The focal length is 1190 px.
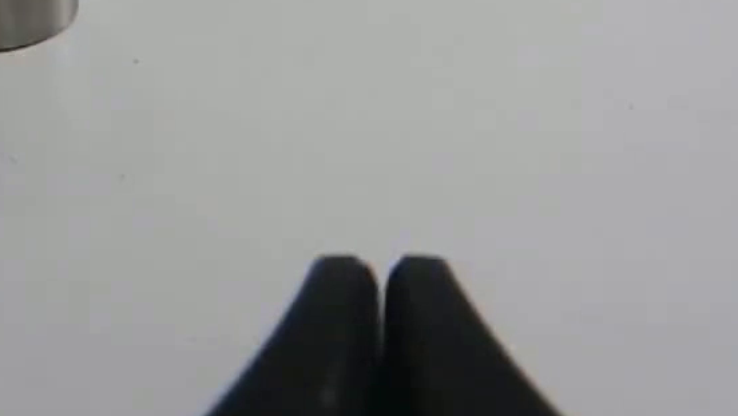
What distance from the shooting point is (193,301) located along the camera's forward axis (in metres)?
0.369

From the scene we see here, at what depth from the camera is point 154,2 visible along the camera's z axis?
0.506 m

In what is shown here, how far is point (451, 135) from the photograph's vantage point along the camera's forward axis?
17.56 inches

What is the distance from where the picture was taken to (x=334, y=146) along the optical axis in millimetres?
435

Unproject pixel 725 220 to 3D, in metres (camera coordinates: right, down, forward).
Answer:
(0.124, 0.004, 0.420)

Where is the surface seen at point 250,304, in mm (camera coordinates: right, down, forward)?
(-36, 29, 371)

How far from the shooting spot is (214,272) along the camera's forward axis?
14.95 inches

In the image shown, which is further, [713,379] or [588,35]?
[588,35]

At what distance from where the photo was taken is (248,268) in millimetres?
382

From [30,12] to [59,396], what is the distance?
18.6 centimetres

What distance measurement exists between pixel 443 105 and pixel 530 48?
59 millimetres

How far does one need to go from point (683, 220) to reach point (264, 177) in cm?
14.7

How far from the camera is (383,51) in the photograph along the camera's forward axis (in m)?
0.489

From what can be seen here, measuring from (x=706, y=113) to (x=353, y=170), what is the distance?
0.148 meters

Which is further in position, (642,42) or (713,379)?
(642,42)

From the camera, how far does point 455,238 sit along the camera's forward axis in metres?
0.401

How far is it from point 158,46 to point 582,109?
171mm

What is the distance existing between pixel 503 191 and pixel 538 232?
0.023m

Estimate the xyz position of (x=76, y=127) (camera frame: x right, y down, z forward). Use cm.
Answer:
(-10.6, -2.9, 43.4)

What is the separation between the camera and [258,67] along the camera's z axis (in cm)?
47.1
